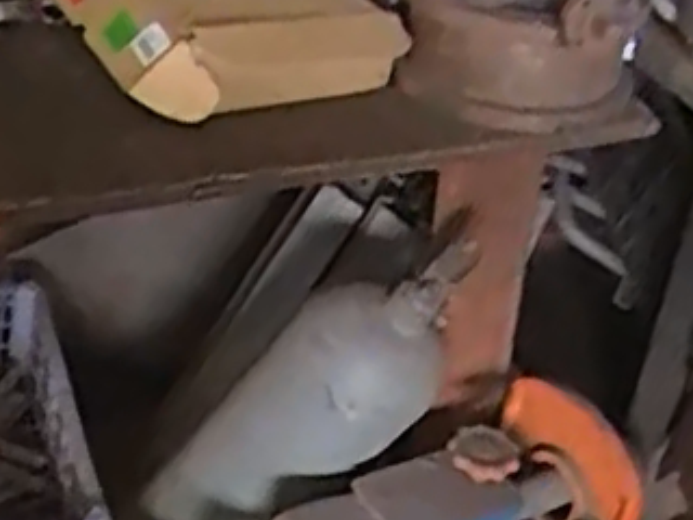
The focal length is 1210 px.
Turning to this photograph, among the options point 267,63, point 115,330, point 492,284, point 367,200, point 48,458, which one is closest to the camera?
point 267,63

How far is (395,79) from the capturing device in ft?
3.45

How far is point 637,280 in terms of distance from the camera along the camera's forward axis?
1.45m

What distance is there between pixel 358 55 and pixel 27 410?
749mm

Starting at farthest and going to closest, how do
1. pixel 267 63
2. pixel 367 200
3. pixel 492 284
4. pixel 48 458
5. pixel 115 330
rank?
1. pixel 115 330
2. pixel 48 458
3. pixel 367 200
4. pixel 492 284
5. pixel 267 63

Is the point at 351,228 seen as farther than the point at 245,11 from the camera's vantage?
Yes

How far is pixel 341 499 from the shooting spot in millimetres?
1141

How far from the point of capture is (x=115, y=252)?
1.75 metres

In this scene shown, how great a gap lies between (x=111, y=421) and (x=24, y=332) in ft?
1.02

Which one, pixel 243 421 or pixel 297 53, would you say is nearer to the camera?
pixel 297 53

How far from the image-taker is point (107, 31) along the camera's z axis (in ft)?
3.36

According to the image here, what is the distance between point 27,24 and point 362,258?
1.417 ft

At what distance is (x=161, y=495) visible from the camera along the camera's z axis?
1301 millimetres

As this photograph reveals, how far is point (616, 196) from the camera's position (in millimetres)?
1391

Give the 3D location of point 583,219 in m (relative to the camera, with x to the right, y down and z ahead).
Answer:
(0.287, -0.049, 1.487)

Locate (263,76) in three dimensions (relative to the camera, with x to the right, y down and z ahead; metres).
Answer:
(-0.068, -0.150, 0.983)

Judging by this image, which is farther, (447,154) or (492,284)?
(492,284)

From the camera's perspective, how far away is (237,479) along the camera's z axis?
121.2 cm

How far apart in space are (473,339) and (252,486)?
266 millimetres

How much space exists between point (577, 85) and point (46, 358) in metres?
0.81

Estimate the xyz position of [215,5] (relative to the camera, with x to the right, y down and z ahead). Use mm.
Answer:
(-113, -220, 1033)

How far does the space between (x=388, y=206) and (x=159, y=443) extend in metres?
0.65

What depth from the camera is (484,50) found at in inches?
40.34
